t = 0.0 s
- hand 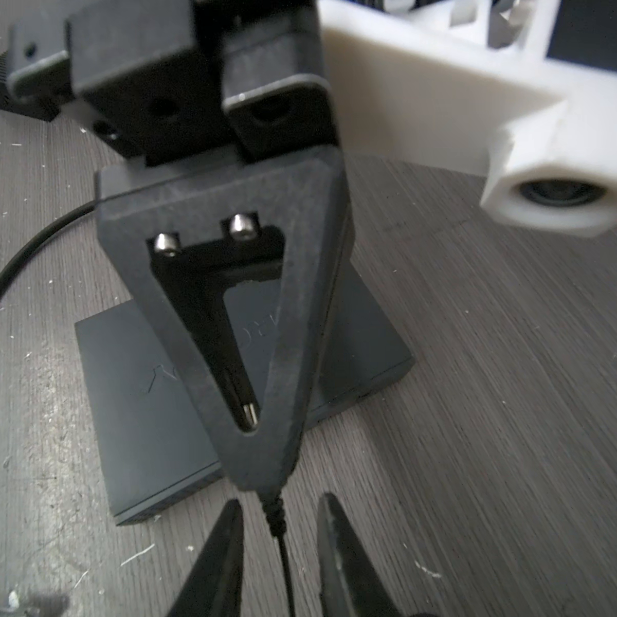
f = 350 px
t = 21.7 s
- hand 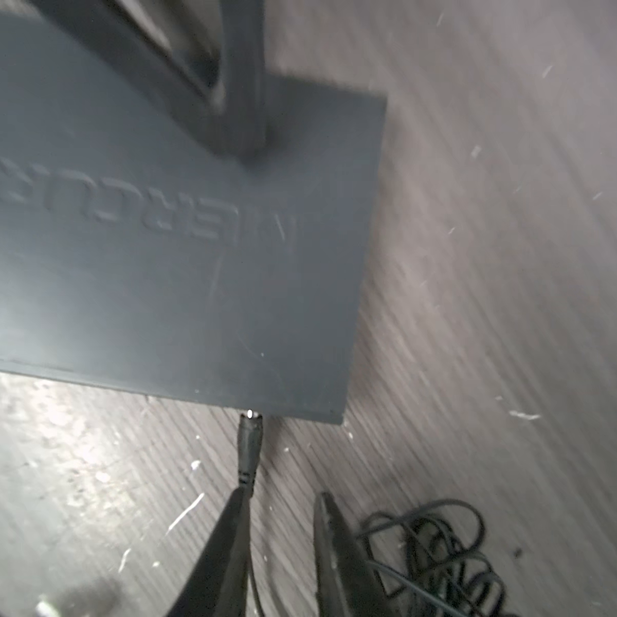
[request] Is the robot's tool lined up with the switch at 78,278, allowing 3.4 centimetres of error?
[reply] No.
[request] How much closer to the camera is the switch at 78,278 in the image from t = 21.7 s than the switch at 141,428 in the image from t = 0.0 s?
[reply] 6.1 centimetres.
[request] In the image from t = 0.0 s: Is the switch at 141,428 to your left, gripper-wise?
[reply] Yes.
